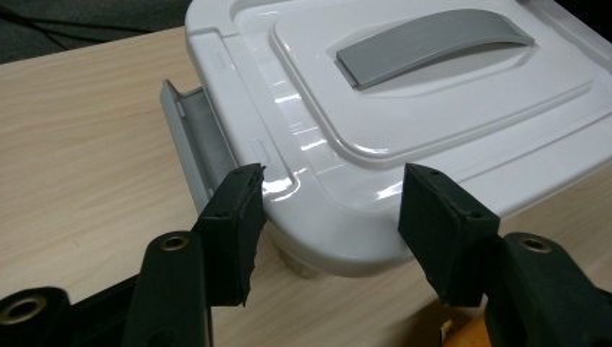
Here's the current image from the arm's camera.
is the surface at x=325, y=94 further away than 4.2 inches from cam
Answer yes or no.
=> yes
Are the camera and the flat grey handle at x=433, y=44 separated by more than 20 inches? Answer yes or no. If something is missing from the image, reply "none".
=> no
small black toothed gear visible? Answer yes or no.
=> no
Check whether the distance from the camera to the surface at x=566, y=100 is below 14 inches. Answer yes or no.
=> yes
